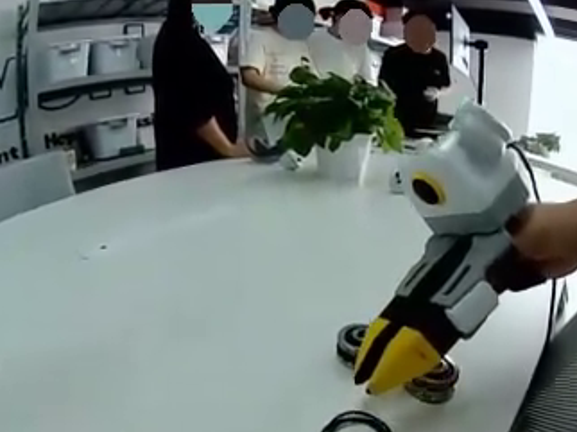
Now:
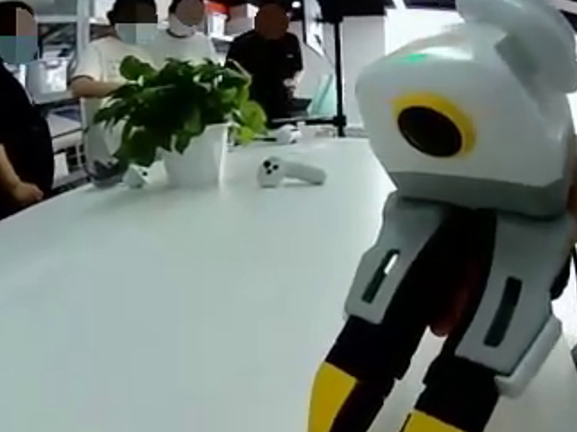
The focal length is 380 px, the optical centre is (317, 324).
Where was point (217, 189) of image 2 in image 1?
[357, 185]
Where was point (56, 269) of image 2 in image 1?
[232, 219]
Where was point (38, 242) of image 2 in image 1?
[211, 196]
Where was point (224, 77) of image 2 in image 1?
[374, 98]
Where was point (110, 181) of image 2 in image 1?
[267, 159]
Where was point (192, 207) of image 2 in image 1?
[336, 196]
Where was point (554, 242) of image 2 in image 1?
[493, 246]
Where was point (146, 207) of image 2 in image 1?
[299, 188]
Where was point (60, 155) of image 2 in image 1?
hidden
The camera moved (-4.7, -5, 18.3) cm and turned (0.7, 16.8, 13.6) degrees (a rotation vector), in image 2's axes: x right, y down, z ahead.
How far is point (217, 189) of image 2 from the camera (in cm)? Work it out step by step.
Same point in image 1: (357, 185)
Lens distortion: too large to triangulate
Estimated depth ≈ 68.2 cm
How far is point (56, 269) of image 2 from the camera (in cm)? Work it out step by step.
Same point in image 1: (232, 219)
Lens distortion: too large to triangulate
Estimated depth ≈ 37.5 cm
